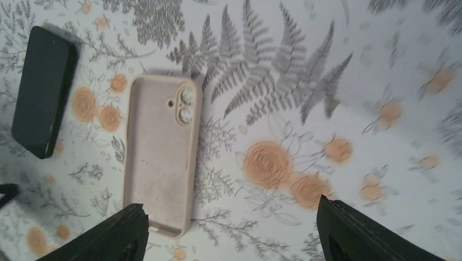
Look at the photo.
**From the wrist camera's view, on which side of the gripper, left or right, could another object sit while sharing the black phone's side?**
left

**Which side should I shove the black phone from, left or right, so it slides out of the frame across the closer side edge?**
right

